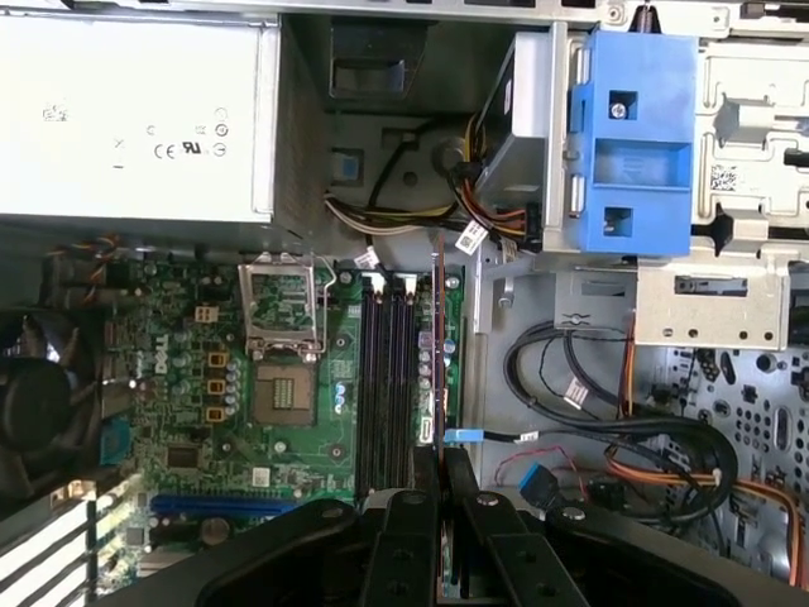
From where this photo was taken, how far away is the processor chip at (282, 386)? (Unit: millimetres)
336 millimetres
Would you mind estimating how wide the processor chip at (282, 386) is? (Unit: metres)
0.041 metres
